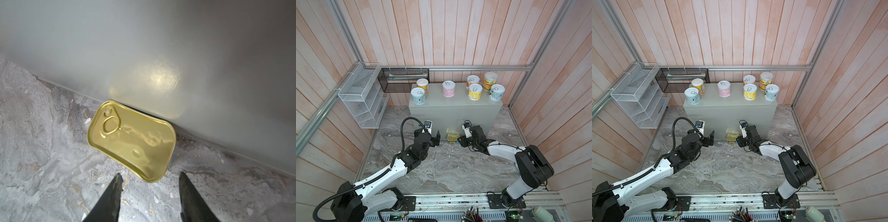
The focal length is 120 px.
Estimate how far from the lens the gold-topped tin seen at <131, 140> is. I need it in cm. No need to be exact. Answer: 13 centimeters
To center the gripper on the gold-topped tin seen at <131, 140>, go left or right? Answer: left
